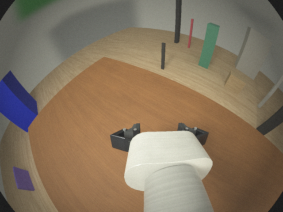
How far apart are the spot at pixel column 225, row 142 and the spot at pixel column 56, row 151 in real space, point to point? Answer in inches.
~20.8 inches.
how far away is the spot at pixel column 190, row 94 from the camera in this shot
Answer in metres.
~0.319 metres.
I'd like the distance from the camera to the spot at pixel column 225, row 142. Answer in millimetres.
~210 millimetres.
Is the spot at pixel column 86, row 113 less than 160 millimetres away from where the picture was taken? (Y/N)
N.
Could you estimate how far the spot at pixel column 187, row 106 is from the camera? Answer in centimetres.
~29.4 centimetres.
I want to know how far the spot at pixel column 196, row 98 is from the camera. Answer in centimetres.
~30.8 centimetres.
